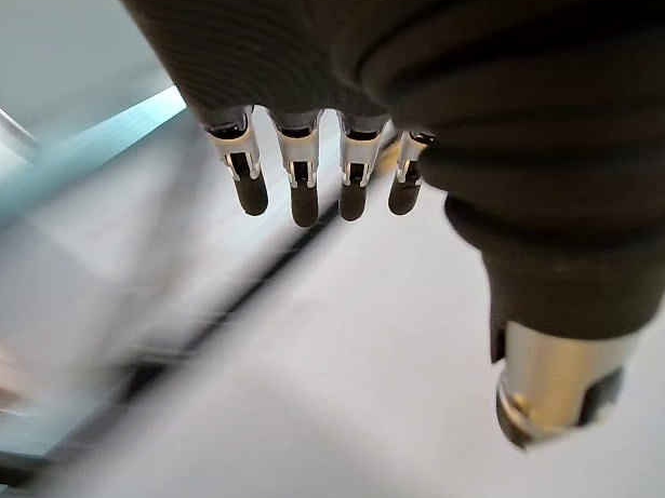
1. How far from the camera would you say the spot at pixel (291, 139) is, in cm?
Around 14.2 centimeters.
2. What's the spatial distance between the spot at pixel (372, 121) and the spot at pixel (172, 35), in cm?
Approximately 6.5 centimeters.
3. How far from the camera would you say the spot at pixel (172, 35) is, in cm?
The camera is 6.9 centimeters from the spot at pixel (172, 35).
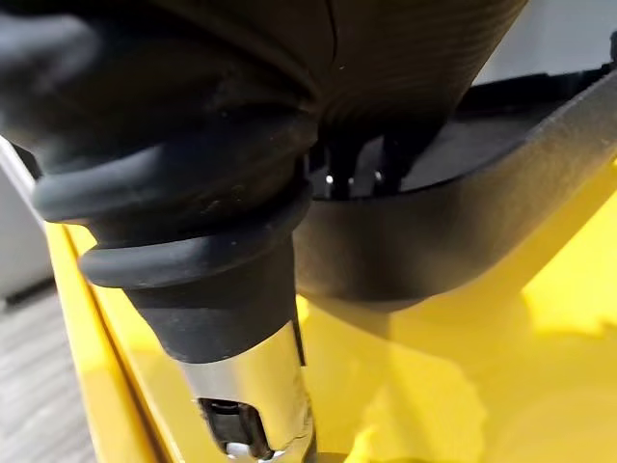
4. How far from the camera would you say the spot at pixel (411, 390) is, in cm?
Around 10.4 centimeters.
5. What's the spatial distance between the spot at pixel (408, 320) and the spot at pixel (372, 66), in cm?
Approximately 9.7 centimeters.
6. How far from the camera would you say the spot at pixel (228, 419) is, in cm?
The camera is 6.7 centimeters from the spot at pixel (228, 419).
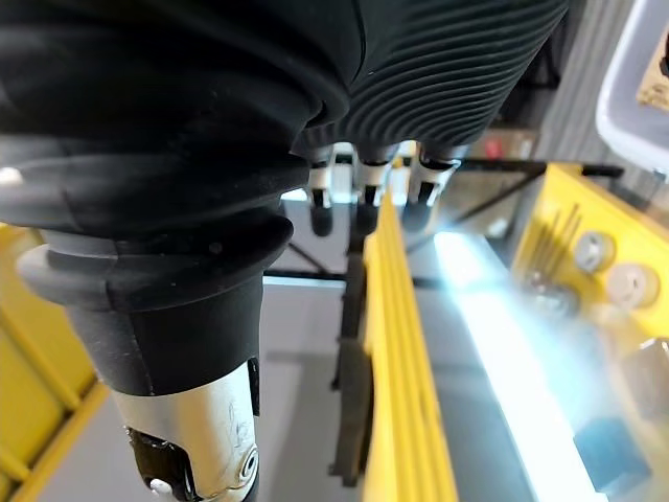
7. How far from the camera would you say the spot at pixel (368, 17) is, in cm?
Around 5.4 centimeters.
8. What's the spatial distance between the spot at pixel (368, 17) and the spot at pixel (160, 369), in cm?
Approximately 8.1 centimeters.
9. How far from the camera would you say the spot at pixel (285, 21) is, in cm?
The camera is 4.7 centimeters from the spot at pixel (285, 21).
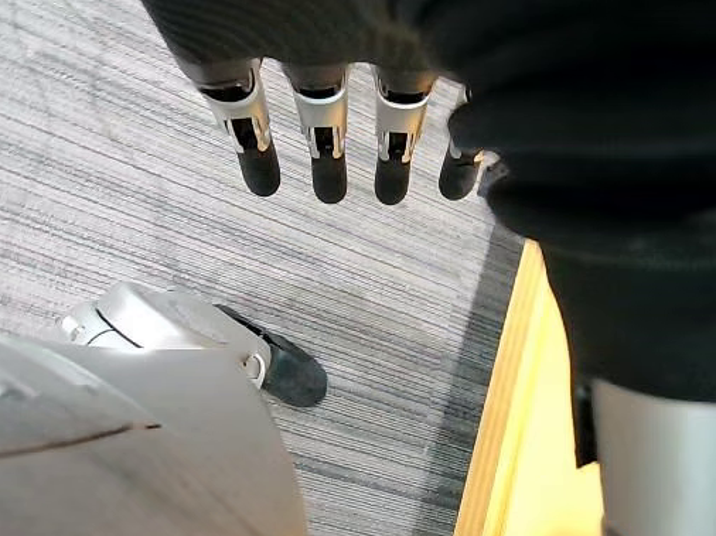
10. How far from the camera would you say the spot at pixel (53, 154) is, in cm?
Around 53.3 centimeters.
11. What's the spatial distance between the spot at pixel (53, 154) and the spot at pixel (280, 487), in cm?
Approximately 55.6 centimeters.
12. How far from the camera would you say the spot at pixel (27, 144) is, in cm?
The camera is 52.7 centimeters from the spot at pixel (27, 144).
